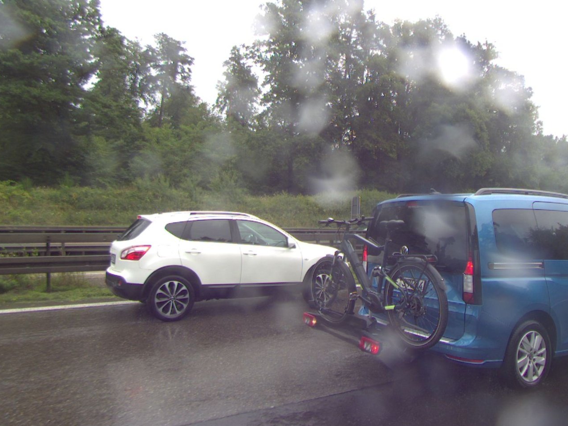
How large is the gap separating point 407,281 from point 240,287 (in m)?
4.12

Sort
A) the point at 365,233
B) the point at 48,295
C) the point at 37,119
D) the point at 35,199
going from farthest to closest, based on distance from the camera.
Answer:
the point at 37,119 > the point at 35,199 > the point at 48,295 > the point at 365,233

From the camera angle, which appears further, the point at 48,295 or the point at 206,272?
the point at 48,295

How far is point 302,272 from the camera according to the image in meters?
4.62

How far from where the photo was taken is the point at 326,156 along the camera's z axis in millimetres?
50021

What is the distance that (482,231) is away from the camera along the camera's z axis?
3.55 m

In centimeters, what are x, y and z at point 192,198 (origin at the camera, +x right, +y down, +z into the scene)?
(-762, -114, 3762)

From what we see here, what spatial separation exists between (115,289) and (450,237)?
15.3ft

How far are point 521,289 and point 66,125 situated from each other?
41.9 meters

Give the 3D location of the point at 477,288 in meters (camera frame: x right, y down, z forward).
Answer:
(1.61, 0.60, 3.53)

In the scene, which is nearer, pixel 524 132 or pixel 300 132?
pixel 300 132

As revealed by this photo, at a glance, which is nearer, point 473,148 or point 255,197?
point 255,197

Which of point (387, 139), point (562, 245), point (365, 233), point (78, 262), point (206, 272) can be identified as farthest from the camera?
point (387, 139)

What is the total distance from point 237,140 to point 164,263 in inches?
1768

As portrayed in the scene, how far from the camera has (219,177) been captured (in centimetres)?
4695

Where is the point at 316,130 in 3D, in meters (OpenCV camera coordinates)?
(3.85, -9.19, 50.95)

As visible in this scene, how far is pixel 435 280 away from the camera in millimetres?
3575

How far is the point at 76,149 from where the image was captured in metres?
43.9

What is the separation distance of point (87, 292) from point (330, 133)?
46.7 meters

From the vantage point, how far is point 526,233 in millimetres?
3860

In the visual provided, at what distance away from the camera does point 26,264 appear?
28.1 feet

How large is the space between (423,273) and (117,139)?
64564 mm

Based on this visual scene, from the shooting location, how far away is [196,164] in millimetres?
47208
